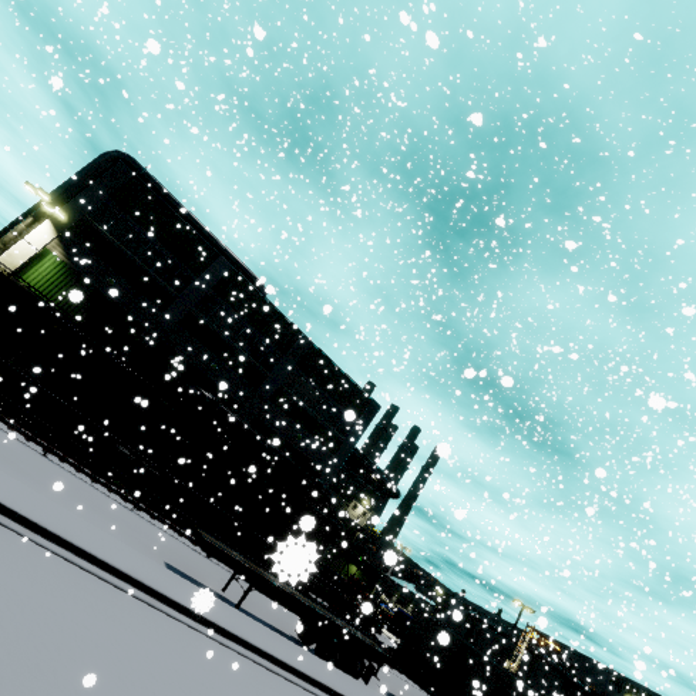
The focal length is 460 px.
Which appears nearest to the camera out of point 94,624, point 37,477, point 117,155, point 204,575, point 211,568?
point 94,624

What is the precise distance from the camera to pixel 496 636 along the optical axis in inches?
2664

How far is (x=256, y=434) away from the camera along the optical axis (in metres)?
31.3

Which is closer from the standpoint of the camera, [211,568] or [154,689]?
[154,689]

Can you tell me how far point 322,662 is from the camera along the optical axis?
1580cm

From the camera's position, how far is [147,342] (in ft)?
98.3

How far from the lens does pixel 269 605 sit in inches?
840

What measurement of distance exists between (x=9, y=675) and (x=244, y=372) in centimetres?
2752

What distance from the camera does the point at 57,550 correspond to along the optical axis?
10.4m

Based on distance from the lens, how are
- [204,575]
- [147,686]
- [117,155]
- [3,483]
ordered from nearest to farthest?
[147,686] → [3,483] → [204,575] → [117,155]

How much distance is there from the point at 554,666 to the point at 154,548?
69.7 meters

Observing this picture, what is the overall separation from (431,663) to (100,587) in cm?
1655

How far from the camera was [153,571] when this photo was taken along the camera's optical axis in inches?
507

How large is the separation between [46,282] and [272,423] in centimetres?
1618

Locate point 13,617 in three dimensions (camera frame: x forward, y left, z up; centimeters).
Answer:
(688, 493, -401)

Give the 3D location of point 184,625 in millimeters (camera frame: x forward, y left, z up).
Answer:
(11244, 4037, -6923)

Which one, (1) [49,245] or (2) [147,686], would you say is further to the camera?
(1) [49,245]

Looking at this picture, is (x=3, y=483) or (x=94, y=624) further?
(x=3, y=483)

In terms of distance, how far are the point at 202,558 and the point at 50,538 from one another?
458 inches

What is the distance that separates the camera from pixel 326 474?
1370 inches

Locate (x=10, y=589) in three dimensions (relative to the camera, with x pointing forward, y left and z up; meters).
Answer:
(7.60, 5.47, -3.97)

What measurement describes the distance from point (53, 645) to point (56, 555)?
4.02 metres

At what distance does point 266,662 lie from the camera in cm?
1236
